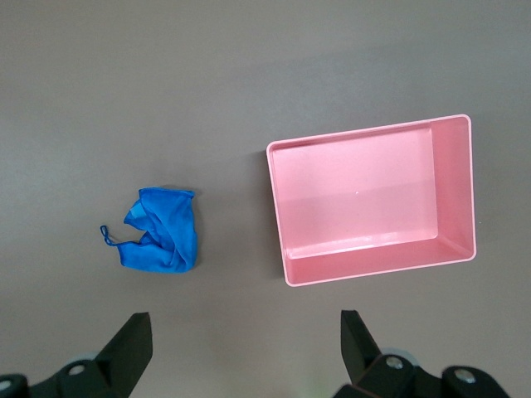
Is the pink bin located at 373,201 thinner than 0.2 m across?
no
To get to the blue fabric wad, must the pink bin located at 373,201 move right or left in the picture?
left
